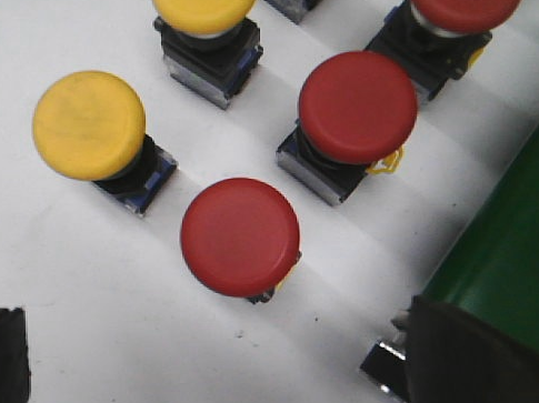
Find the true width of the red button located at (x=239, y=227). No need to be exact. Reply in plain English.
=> The red button located at (x=239, y=227) has a width of 4 centimeters.
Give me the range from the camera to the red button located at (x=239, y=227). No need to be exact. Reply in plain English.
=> The camera is separated from the red button located at (x=239, y=227) by 17 centimeters.
